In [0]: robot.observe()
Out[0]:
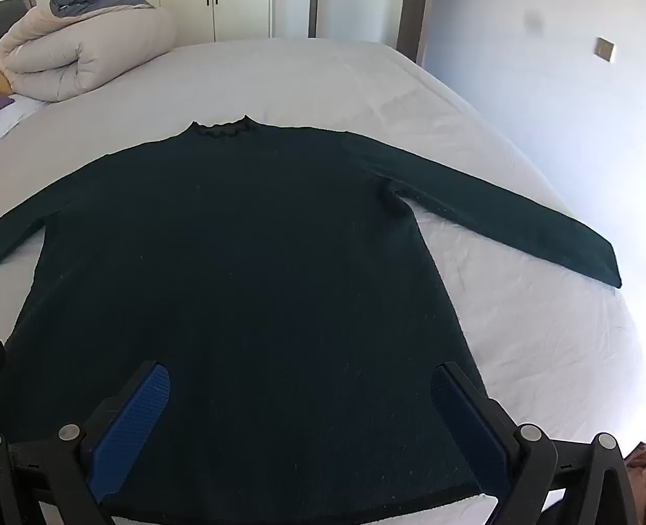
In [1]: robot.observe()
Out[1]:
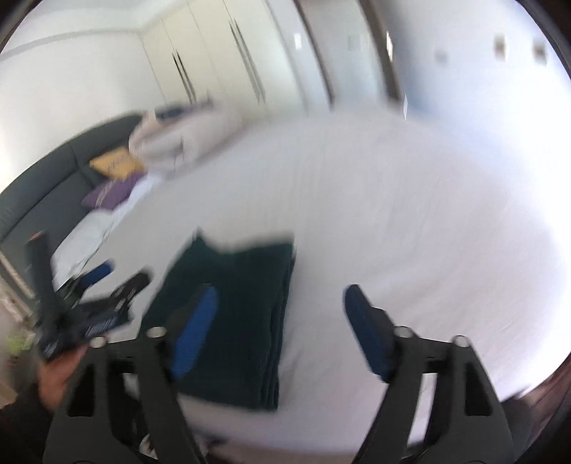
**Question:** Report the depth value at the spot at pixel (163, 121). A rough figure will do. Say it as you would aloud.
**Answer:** One thousand two hundred sixty-eight millimetres.

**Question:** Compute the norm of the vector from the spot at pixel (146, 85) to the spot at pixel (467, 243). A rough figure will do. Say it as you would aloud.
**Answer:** Three thousand four hundred thirty-two millimetres.

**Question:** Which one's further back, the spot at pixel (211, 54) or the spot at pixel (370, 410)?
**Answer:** The spot at pixel (211, 54).

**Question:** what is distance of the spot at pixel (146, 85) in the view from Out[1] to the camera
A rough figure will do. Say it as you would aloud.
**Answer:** Two thousand seventy-four millimetres.

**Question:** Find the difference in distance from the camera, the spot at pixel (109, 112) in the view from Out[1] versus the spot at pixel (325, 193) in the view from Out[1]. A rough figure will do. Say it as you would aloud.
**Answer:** One thousand one hundred thirteen millimetres.

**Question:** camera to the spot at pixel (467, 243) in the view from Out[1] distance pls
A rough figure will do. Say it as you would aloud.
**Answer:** Two hundred sixty-six millimetres.

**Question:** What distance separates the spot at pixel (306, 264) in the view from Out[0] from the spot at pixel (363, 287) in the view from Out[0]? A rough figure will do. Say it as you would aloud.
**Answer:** Fifty-two millimetres.

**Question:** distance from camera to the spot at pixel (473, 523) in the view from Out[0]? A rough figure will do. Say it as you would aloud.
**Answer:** One hundred fifty-six millimetres.

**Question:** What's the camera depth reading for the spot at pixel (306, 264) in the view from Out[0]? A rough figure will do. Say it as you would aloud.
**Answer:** Two hundred seventy-six millimetres.

